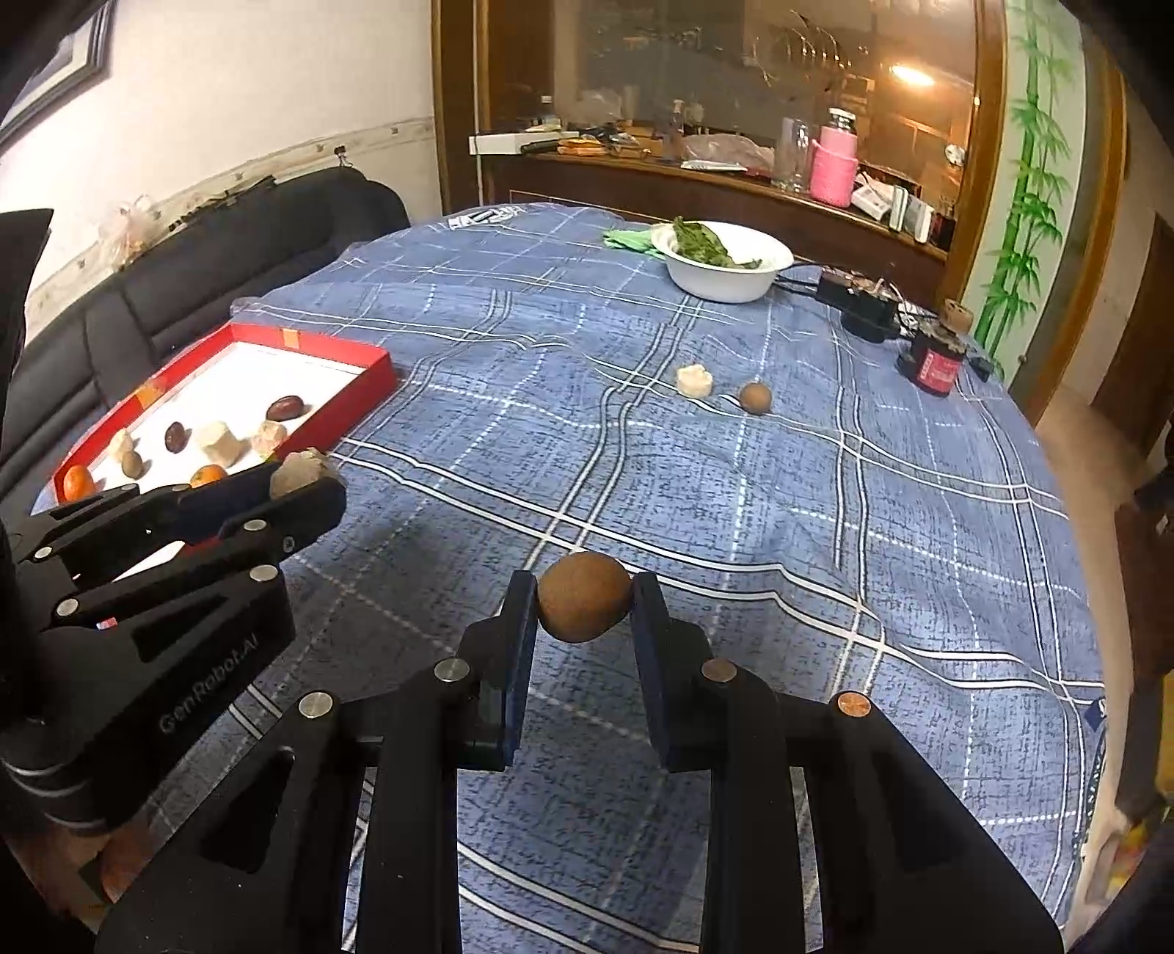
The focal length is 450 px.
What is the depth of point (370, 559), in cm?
20.1
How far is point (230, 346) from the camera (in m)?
0.357
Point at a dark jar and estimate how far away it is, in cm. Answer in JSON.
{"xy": [934, 362], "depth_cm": 31.0}
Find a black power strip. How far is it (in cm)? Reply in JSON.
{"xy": [866, 304], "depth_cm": 36.5}
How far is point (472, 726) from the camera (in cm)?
6.7
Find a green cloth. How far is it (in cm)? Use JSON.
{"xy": [628, 239], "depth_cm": 53.1}
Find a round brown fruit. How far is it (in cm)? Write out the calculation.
Location: (582, 596)
Edges: (585, 551), (585, 642)
Apparent size = 642 - 551 = 91 px
Real size: about 2.3 cm
Depth = focal length * real size / apparent size = 450 * 2.3 / 91 = 11.4 cm
